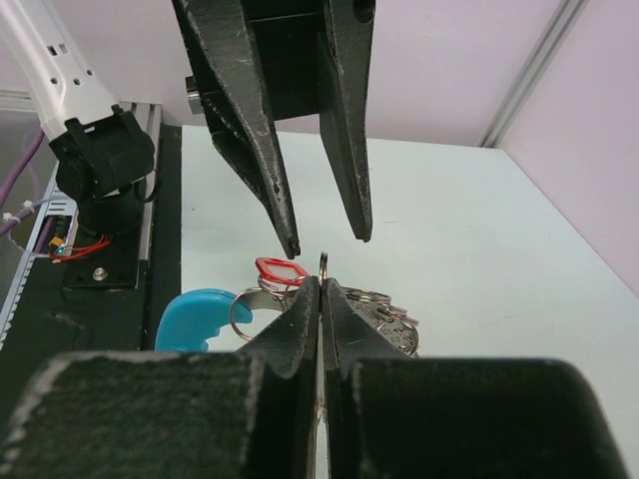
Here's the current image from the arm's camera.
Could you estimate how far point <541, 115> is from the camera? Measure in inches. Approximately 31.5 in
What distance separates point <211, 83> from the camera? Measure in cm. Approximately 16.1 cm
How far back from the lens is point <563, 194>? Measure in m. Approximately 0.756 m
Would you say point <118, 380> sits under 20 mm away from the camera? No
